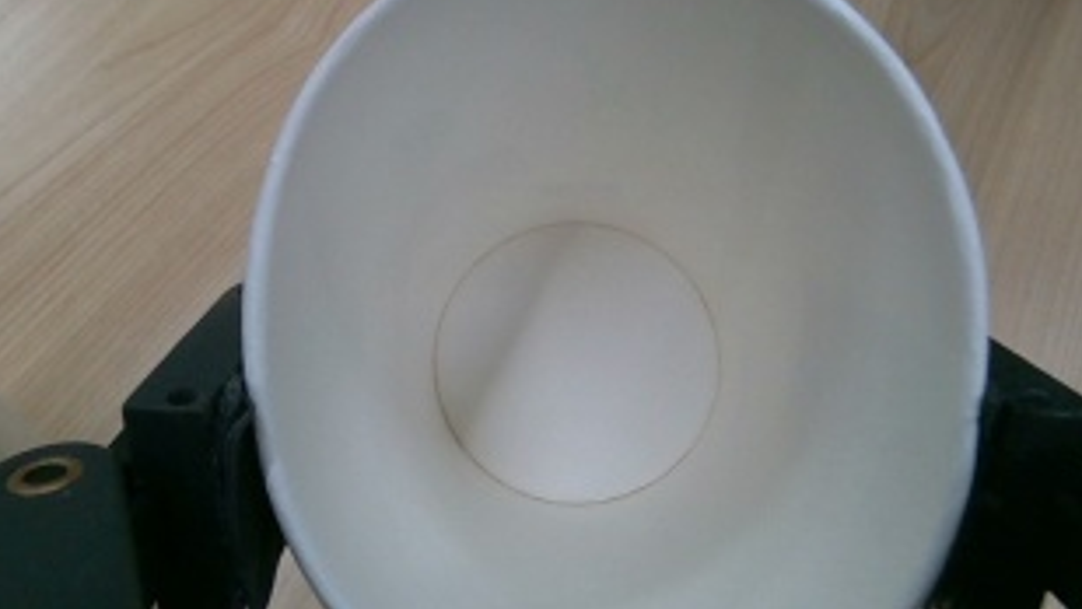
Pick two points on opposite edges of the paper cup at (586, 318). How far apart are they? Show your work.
Physical size ≈ 7.1 cm
Opposite edges: (246, 318), (982, 318)
Size in the image = 982 − 246 = 736 px
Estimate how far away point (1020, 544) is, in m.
0.07
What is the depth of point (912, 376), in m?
0.08
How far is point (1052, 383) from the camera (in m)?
0.07
